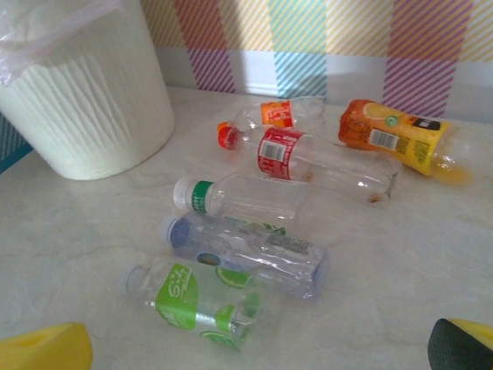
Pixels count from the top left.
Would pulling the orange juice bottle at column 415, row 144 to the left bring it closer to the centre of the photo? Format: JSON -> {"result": "yes"}
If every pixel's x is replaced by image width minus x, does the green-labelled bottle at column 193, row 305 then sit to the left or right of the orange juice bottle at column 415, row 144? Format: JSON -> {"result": "right"}
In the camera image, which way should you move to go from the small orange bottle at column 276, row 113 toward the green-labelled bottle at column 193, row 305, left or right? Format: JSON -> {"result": "left"}
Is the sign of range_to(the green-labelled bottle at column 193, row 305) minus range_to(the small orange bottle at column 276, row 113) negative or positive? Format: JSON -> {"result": "negative"}
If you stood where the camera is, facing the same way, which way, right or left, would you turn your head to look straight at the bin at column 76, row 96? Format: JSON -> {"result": "left"}
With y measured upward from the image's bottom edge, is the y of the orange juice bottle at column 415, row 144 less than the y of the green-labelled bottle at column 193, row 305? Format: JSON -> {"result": "no"}
